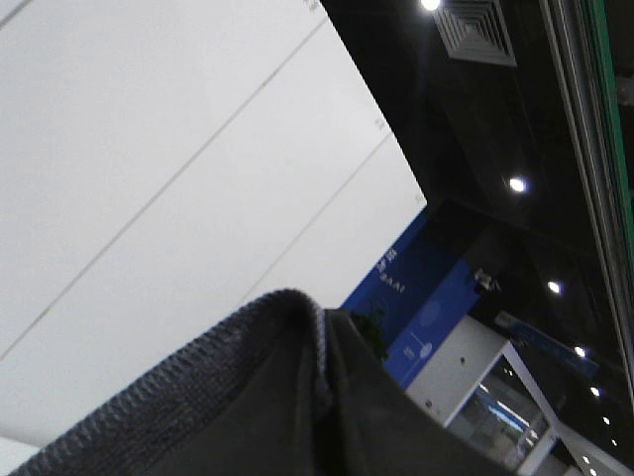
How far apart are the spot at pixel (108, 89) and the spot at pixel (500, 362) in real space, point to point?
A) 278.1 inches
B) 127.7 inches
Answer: A
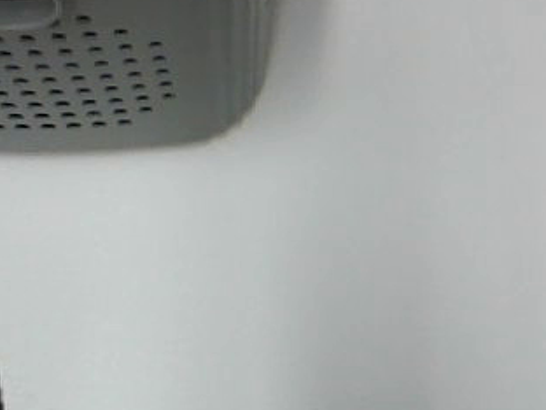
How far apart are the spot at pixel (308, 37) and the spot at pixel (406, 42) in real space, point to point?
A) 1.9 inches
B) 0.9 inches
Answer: A
